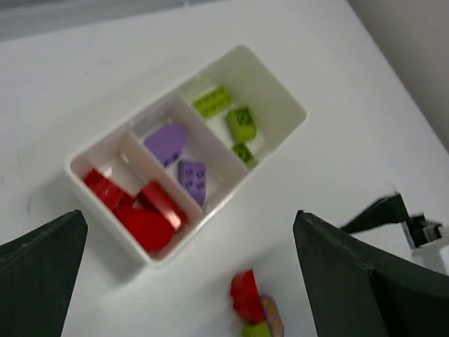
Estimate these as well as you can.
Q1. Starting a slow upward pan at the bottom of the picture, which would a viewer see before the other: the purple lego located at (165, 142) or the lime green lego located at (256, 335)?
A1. the lime green lego

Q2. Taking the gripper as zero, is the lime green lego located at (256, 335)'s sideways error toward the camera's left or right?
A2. right

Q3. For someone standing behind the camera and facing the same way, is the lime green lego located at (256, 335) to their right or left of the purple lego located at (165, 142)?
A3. right

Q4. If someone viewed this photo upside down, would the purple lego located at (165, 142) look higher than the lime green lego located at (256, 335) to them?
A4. no

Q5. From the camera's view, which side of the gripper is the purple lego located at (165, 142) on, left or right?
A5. left

